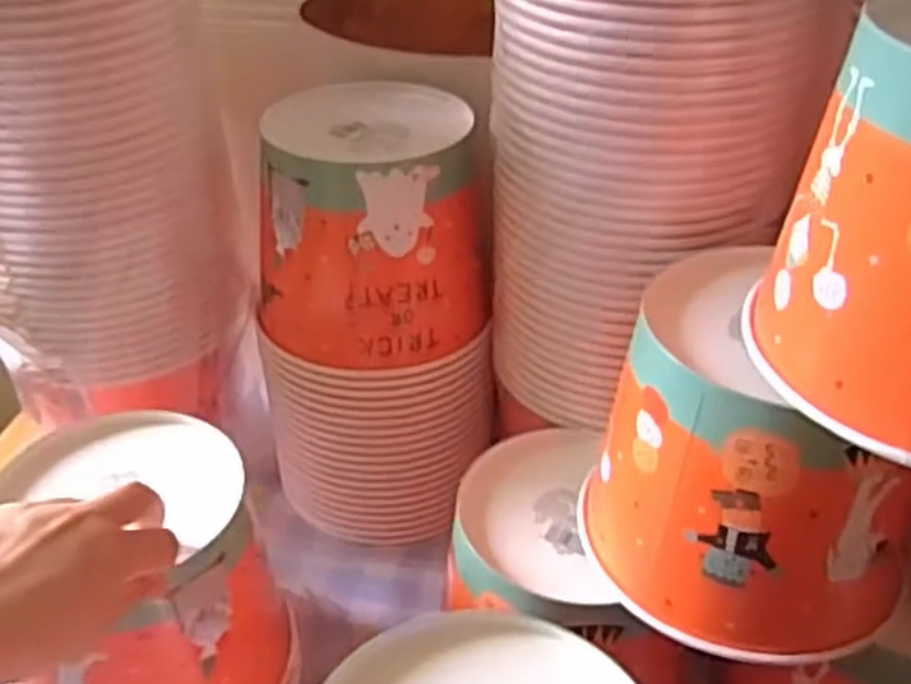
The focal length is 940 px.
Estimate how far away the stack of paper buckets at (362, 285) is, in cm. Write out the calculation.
Edges: (376, 82), (373, 545)
True size ≈ 30.5 cm
Size in pixels = √((376 − 373)² + (545 − 82)²) = 463 px
Depth = focal length × true size ÷ size in pixels = 940 × 30.5 ÷ 463 = 61.9 cm
